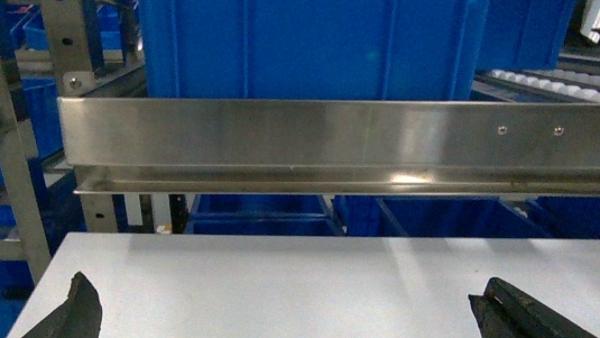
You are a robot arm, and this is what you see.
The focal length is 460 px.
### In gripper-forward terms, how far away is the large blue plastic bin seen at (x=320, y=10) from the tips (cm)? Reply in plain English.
The large blue plastic bin seen at (x=320, y=10) lies ahead of the gripper tips, along the gripper axis, by 37.2 cm.

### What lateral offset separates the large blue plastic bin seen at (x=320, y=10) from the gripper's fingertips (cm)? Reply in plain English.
The horizontal offset in the image from the tool tip to the large blue plastic bin seen at (x=320, y=10) is 5.7 cm right.

